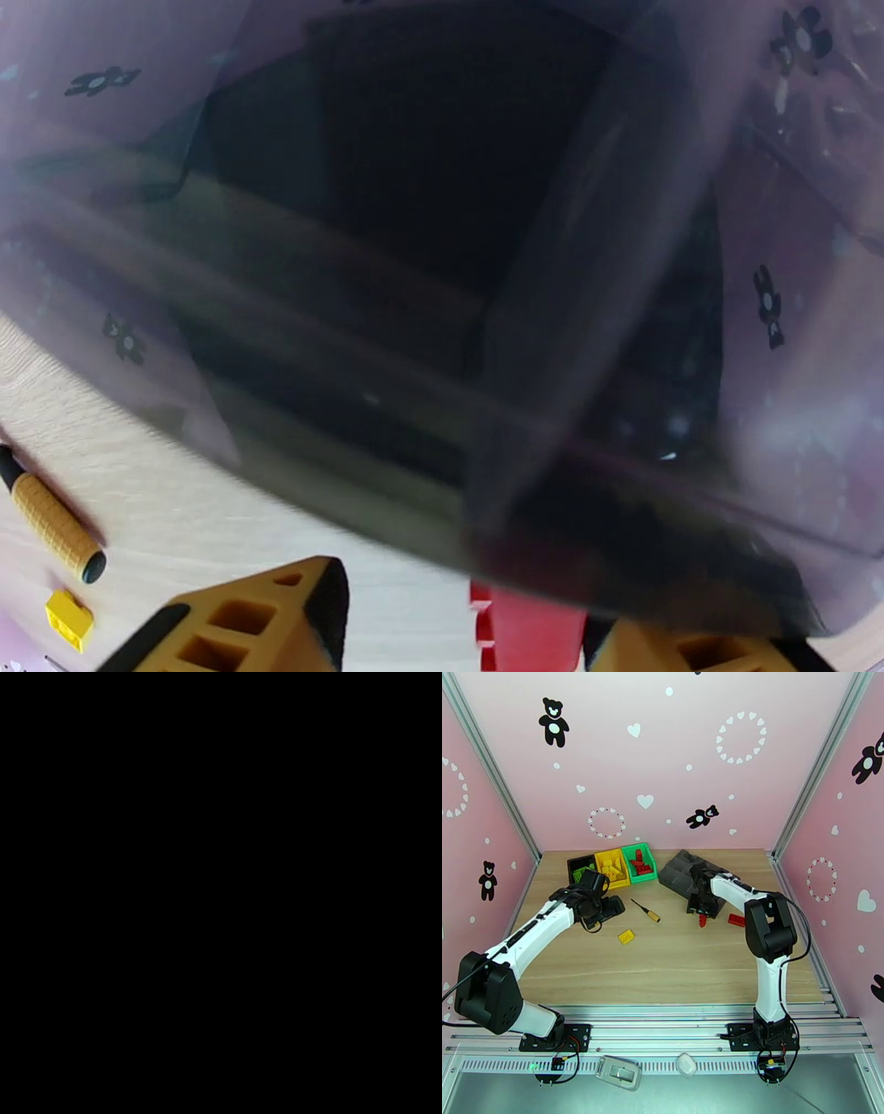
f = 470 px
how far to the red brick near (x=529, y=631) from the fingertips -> 18 mm
